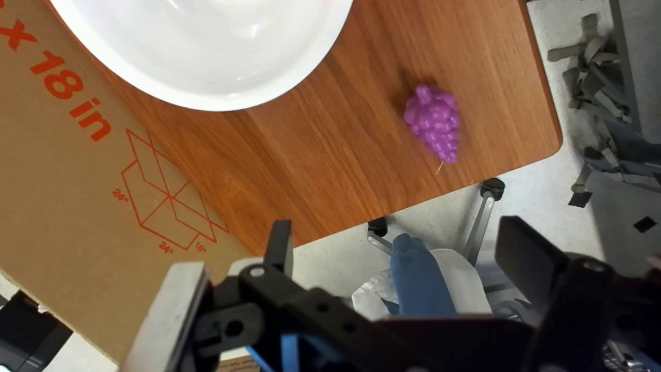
Question: Which is closest to the camera between point 590,201 and point 56,169? Tell me briefly.
Answer: Point 56,169 is nearer the lens.

Question: Please tell me the depth of point 377,21 as seen from the camera. I need it in centimetres. Tell me briefly.
Answer: It's roughly 30.4 cm from the lens.

Question: Does point 336,318 sit beyond the 5 cm mark from the camera?
Answer: Yes.

Question: Estimate the distance between the camera and point 189,134. I need it in centimetres. Tell me briefly.
Answer: Its depth is about 38.4 cm.

Question: How far off is point 93,119 from point 56,169 (centimetres)? Tell me briefly.
Answer: They're about 6.0 cm apart.

Question: Find the depth of point 336,182. I need it in centimetres. Tell me briefly.
Answer: About 39.1 cm.

